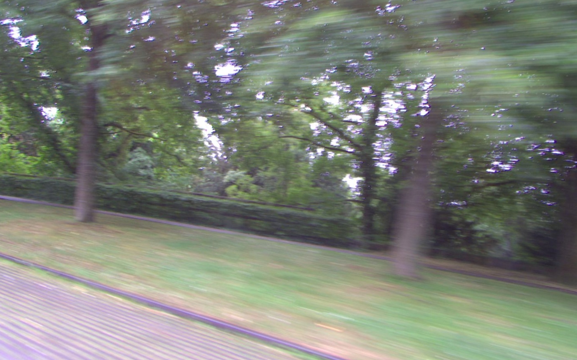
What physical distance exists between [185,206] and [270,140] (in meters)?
7.87

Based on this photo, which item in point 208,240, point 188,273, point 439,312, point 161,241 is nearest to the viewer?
point 439,312

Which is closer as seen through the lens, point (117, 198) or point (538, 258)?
point (117, 198)

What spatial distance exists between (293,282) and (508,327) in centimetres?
302

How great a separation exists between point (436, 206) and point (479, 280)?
9.86 metres

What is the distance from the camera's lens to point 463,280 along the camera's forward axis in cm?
945

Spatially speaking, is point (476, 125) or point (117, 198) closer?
point (476, 125)

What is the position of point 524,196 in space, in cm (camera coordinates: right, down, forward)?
(1028, 72, 1834)

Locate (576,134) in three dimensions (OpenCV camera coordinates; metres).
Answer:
(3.17, -0.47, 4.72)

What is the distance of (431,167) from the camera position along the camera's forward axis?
23.6ft

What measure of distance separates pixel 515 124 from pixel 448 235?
18.2 metres

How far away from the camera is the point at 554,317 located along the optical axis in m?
6.28

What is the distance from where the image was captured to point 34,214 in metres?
10.9

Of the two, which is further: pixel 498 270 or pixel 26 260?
pixel 498 270

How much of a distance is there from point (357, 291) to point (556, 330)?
2.63 metres

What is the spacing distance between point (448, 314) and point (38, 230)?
8502mm

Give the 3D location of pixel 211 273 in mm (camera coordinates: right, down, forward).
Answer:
(-1275, 1483, 6532)

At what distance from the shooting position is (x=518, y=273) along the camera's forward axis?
1598 cm

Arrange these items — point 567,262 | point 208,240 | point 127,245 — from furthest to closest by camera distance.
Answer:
point 567,262 > point 208,240 > point 127,245

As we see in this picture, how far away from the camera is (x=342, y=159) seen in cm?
2355

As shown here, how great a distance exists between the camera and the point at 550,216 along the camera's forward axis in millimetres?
17602

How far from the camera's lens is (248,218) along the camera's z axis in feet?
50.2

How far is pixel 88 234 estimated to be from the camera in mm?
8776
